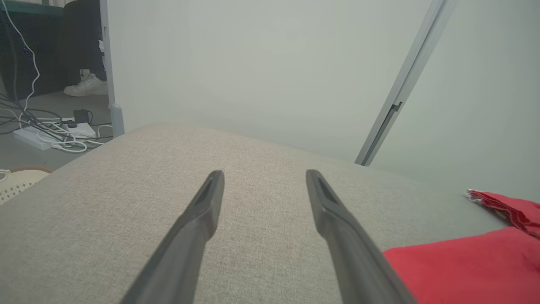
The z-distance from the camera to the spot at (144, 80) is 69.9 cm.
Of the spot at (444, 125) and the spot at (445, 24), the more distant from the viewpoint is the spot at (444, 125).
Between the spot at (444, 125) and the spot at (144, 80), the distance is 104.7 cm.
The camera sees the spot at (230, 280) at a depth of 19.0 cm.
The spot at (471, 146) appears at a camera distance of 72.0 cm.
